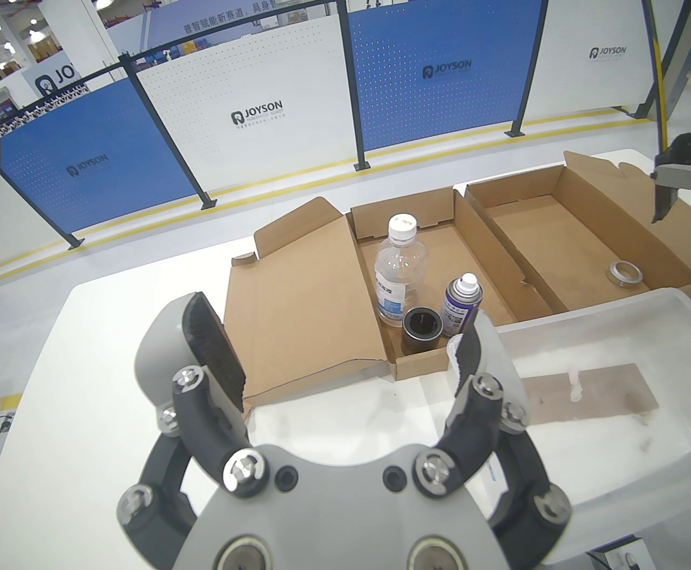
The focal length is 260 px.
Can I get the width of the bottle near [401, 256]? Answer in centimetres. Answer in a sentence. Side to side, the width of the bottle near [401, 256] is about 6.0 cm.
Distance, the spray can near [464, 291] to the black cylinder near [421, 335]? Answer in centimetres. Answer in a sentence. The distance of the spray can near [464, 291] from the black cylinder near [421, 335] is about 7.3 cm.
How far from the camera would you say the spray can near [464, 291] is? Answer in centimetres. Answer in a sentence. Looking through the camera, the spray can near [464, 291] is about 30.8 cm away.
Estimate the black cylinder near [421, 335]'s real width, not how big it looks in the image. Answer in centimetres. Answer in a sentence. The estimated width of the black cylinder near [421, 335] is 4.8 cm.
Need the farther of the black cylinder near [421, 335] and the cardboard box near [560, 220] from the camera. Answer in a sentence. Looking at the black cylinder near [421, 335] and the cardboard box near [560, 220], the one further back is the cardboard box.
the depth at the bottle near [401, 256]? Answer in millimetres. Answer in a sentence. Measured from the camera, the bottle near [401, 256] is 296 mm away.
